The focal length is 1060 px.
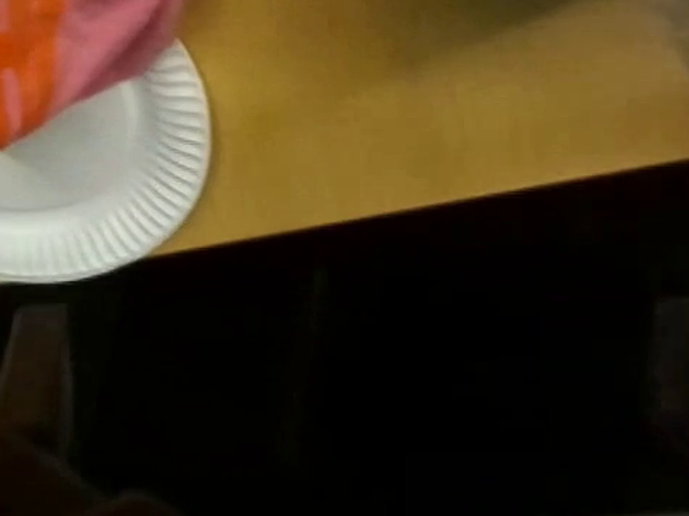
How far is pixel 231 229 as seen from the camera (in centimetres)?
59.4

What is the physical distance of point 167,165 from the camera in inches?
21.95

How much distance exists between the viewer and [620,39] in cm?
51.6

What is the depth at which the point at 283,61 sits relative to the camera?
52.5 cm

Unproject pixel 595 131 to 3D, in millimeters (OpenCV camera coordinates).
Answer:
(120, -63, 548)

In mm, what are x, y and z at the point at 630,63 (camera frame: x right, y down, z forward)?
(131, -92, 523)

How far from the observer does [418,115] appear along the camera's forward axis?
0.54 meters

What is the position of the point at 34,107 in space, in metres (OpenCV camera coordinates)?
(-0.139, -0.067, 0.460)

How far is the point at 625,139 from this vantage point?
0.55 metres

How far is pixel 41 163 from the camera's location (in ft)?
1.85

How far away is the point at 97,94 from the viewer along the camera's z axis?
50.8 cm

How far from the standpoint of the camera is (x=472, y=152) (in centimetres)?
55.8
